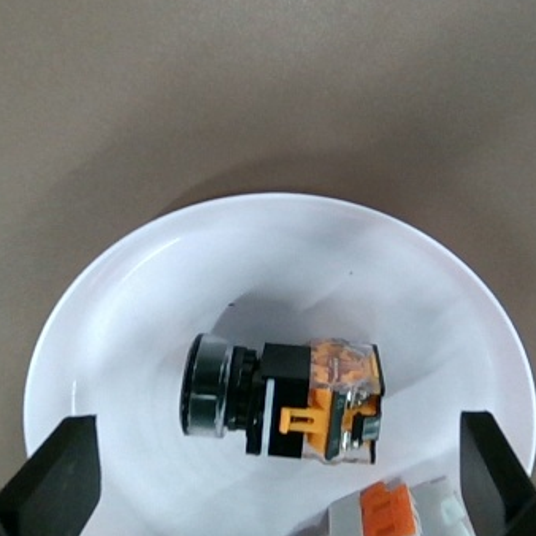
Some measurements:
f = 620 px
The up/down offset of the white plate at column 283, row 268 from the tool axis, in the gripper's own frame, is 3 cm up.
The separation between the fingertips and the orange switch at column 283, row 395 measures 4 cm.
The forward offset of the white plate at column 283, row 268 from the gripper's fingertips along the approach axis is 6 cm.
